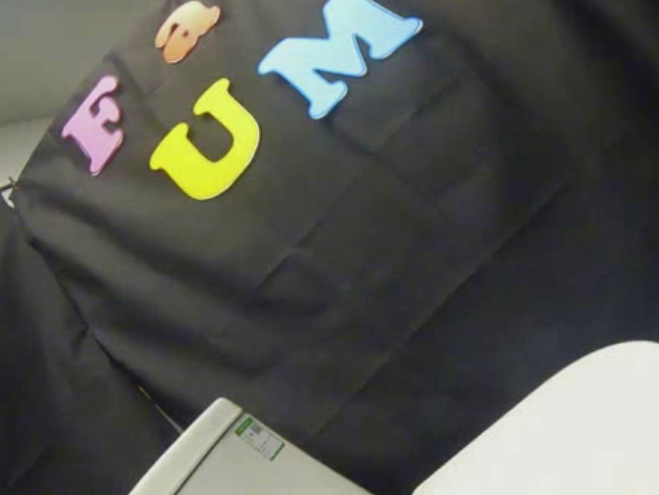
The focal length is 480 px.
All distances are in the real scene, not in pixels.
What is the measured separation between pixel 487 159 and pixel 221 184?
67.9 centimetres

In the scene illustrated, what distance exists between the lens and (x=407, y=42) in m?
1.143

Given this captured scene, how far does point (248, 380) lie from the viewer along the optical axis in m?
1.183

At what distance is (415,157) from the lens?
1109 millimetres

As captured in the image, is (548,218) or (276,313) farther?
(276,313)

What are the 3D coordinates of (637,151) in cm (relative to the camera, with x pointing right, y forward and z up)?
(67.4, 95.4, 29.3)

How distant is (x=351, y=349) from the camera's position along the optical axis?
1.124m

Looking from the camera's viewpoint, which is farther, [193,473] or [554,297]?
[554,297]

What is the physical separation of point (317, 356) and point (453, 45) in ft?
3.015

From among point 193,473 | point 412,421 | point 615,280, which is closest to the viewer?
point 193,473

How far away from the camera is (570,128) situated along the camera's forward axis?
39.38 inches

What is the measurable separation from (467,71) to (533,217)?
0.448 metres

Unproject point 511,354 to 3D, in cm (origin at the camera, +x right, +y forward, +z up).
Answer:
(40.9, 101.6, -27.8)

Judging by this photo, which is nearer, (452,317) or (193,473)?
(193,473)

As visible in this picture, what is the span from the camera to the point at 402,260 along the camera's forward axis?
43.31 inches

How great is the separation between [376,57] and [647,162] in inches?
28.78

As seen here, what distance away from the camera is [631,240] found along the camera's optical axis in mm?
948

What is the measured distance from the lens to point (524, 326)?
1009 millimetres

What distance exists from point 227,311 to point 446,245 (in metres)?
0.573

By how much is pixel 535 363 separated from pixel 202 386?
84.0 cm

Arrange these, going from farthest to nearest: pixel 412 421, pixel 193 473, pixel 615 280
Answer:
pixel 412 421, pixel 615 280, pixel 193 473

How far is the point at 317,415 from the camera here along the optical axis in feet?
3.734

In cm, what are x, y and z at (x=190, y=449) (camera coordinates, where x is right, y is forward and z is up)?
(-19.1, 53.3, -25.4)
